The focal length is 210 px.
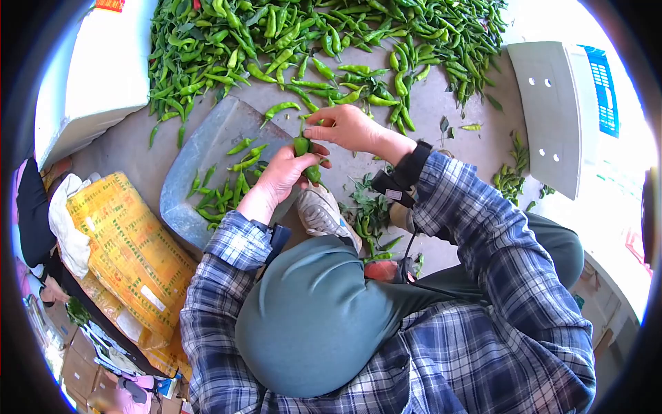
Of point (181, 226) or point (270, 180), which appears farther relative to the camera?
point (181, 226)

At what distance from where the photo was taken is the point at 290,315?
131mm

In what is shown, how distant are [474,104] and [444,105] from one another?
0.390ft

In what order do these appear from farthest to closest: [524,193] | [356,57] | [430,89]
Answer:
[524,193] → [430,89] → [356,57]

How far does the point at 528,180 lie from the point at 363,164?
72.9cm

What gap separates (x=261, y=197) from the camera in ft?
0.986

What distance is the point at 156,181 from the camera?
0.450 m

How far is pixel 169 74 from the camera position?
0.299 metres

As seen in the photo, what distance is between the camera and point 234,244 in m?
0.254

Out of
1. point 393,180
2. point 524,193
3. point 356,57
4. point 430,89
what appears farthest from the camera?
point 524,193

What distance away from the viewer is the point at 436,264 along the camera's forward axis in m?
0.701

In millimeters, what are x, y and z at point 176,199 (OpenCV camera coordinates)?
(-406, -42, 428)

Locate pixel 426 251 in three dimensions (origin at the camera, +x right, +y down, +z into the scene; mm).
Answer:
(307, 120, 656)

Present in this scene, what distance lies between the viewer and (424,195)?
265mm

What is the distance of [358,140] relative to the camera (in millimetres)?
278

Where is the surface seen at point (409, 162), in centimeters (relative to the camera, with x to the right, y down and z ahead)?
(9.7, -6.9, 25.8)

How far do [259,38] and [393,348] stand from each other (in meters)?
0.571

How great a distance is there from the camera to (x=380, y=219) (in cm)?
56.4

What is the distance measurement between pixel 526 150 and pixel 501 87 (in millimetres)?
264

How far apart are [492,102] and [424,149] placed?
0.477 metres

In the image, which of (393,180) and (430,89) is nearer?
(393,180)

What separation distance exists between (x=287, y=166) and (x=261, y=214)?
8.2cm

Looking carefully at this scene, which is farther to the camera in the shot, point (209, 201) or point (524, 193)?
point (524, 193)
